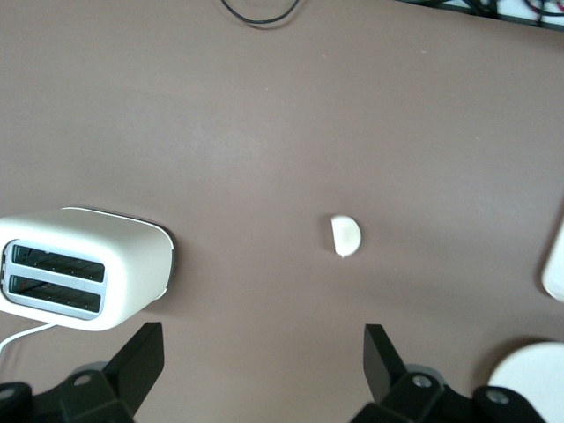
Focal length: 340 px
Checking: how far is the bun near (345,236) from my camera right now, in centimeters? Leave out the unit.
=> 55
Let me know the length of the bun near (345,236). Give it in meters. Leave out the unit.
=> 0.06
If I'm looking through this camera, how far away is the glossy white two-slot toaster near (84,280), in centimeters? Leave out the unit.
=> 45
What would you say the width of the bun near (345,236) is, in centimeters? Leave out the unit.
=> 4
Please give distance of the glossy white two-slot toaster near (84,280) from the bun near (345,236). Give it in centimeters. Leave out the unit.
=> 38
